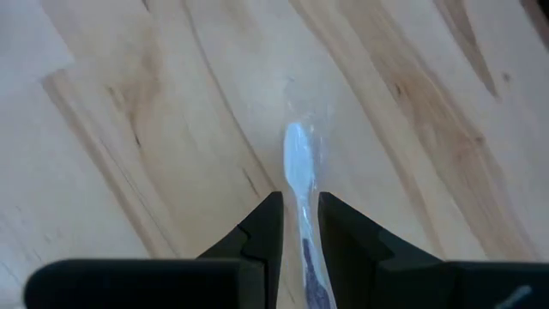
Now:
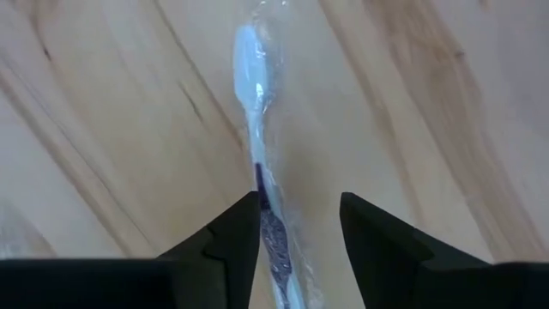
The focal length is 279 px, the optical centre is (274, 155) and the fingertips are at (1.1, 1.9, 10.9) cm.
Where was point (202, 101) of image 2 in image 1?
[260, 183]
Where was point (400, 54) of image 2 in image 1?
[427, 140]
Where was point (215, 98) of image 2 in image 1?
[271, 180]
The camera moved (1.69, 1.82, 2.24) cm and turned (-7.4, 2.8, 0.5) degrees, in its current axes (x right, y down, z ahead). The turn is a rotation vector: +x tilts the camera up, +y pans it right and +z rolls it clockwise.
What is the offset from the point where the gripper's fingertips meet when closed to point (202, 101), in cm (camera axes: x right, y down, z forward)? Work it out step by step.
Same point in image 1: (260, 183)
Lens distortion: small
With the camera's turn undone = (260, 183) rotated by (7.4, -2.8, -0.5) degrees = (246, 147)
Parallax in y = 147 - 101 = 46 px
Pixels from centre = 147 - 155 = -8 px
Depth = (focal length × move down - pixels from centre × move ahead) / parallax = (279 × 1.82 - (-8) × 2.24) / 46 = (507.78 - (-17.92)) / 46 = 525.7 / 46 = 11.4 cm
Right of the camera = (x - centre x) × depth / focal length = (202 - 274) × 11.4 / 279 = -2.9 cm
Down from the camera = (y - centre y) × depth / focal length = (101 - 155) × 11.4 / 279 = -2.2 cm
Offset = (right, down, depth) - fingertips = (-2.9, -2.2, 11.4) - (1.1, 1.9, 10.9) = (-4.0, -4.1, 0.5) cm
Is that point where the fingertips would close? no
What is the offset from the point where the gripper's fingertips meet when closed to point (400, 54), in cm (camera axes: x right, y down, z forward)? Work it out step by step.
Same point in image 1: (427, 140)
Lens distortion: small
With the camera's turn undone = (427, 140) rotated by (7.4, -2.8, -0.5) degrees = (412, 103)
Parallax in y = 103 - 54 = 49 px
Pixels from centre = 103 - 155 = -52 px
Depth = (focal length × move down - pixels from centre × move ahead) / parallax = (279 × 1.82 - (-52) × 2.24) / 49 = (507.78 - (-116.48)) / 49 = 624.26 / 49 = 12.7 cm
Right of the camera = (x - centre x) × depth / focal length = (400 - 274) × 12.7 / 279 = 5.7 cm
Down from the camera = (y - centre y) × depth / focal length = (54 - 155) × 12.7 / 279 = -4.6 cm
Offset = (right, down, depth) - fingertips = (5.7, -4.6, 12.7) - (1.1, 1.9, 10.9) = (4.6, -6.5, 1.8) cm
Is that point where the fingertips would close? no
